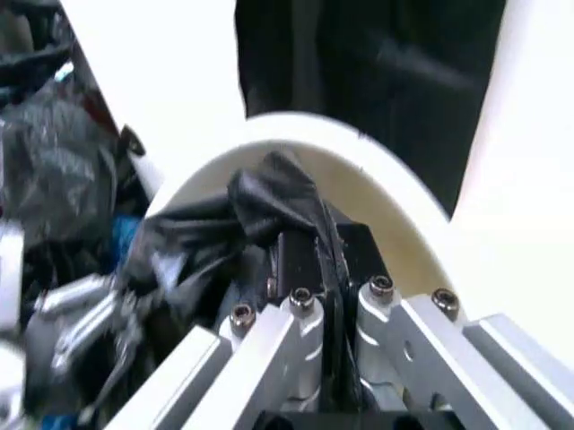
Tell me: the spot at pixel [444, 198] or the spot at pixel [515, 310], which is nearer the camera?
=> spot at pixel [444, 198]
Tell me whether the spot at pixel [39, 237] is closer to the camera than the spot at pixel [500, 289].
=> no
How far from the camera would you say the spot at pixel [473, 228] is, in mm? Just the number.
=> 368
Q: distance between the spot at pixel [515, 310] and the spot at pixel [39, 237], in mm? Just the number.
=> 787
